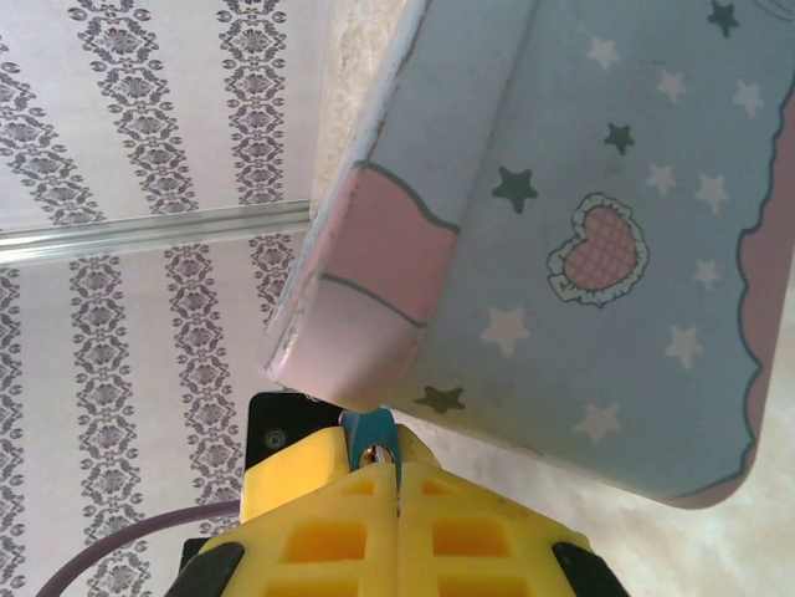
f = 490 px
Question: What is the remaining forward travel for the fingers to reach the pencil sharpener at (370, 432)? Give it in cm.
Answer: 1.9 centimetres

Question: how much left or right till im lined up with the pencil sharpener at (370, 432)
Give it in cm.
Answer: 0.7 centimetres left

